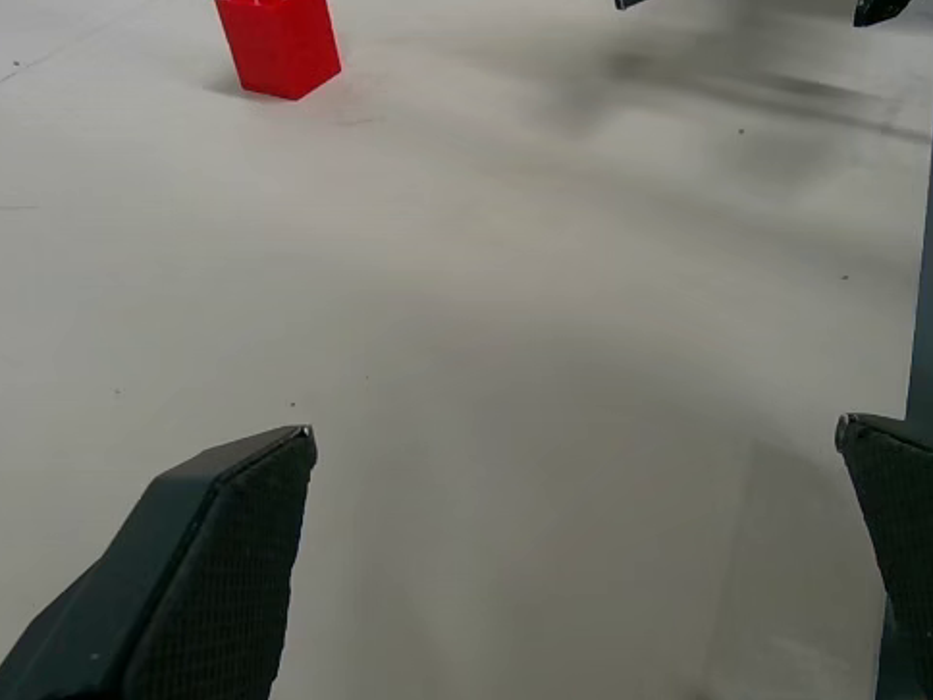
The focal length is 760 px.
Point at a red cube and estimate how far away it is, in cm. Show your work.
Position in the image: (278, 29)
Edges: (230, 47), (329, 16)
Apparent span = √((329 - 230)² + (47 - 16)²) = 104 px
Real span ≈ 4.2 cm
Depth = focal length × real span / apparent span = 760 × 4.2 / 104 = 30.7 cm
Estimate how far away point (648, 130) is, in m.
0.281
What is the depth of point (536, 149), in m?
0.274
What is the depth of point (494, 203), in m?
0.253
